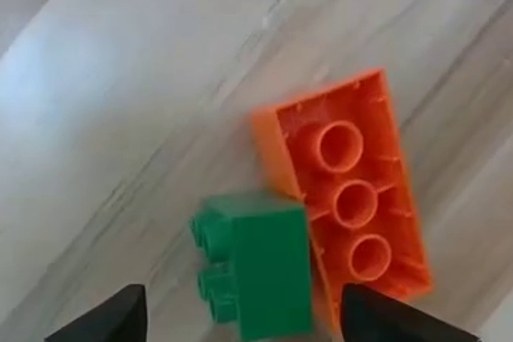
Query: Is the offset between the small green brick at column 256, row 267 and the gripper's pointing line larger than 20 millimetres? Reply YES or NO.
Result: NO
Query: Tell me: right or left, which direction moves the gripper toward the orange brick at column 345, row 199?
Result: right
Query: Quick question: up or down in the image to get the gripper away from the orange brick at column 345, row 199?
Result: down
